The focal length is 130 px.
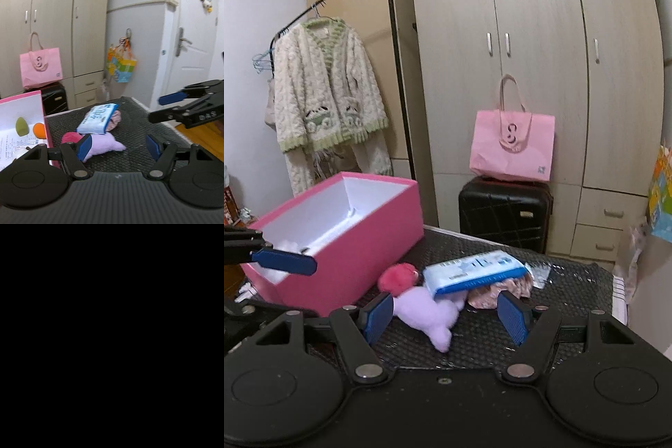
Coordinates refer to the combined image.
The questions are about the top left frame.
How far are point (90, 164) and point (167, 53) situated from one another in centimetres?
78.8

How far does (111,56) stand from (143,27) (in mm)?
354

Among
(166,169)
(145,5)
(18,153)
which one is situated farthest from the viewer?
(145,5)

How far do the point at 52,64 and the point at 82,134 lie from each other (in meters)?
0.739

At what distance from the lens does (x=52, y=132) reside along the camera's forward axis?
34.6 cm

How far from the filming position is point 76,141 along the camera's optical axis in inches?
11.03

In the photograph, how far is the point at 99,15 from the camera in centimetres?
93.6

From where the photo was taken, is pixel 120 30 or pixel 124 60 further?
pixel 120 30

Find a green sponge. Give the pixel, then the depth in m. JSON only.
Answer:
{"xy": [22, 126], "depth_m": 0.303}

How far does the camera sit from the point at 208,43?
35.86 inches

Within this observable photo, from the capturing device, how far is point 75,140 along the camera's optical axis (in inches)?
11.05

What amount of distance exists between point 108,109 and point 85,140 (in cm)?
23.3

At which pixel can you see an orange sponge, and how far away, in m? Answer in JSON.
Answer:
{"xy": [39, 130], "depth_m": 0.299}

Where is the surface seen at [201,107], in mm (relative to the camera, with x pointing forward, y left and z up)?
(128, -107, 5)

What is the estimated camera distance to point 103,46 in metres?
1.154

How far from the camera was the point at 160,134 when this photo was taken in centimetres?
36.4

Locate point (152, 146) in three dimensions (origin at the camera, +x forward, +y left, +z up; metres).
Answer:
(0.113, -0.038, -0.032)

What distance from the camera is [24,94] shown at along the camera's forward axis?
0.974ft

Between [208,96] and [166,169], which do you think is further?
[208,96]
